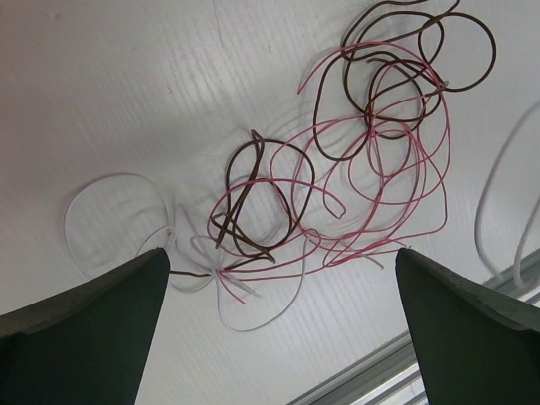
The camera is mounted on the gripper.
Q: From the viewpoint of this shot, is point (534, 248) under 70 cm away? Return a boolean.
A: true
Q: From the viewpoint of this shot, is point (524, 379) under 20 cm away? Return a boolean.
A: true
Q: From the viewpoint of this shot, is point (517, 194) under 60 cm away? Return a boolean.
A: true
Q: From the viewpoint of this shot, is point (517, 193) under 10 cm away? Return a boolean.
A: false
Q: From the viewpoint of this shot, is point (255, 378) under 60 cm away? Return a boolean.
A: true
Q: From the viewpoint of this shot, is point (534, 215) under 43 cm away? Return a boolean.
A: true
